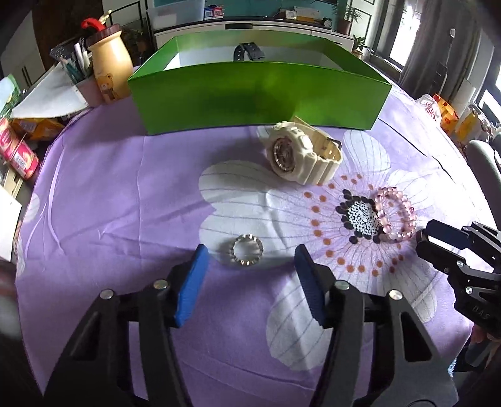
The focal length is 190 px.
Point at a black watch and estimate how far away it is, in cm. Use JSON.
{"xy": [249, 52], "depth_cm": 18.7}
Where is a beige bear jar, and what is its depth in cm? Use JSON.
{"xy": [110, 72], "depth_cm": 19.3}
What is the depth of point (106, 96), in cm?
22.7
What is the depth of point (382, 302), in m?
0.06
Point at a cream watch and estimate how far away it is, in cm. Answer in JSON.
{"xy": [301, 155], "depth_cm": 12.9}
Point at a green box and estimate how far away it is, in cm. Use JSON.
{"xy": [260, 94], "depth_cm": 16.3}
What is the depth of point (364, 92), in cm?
15.7
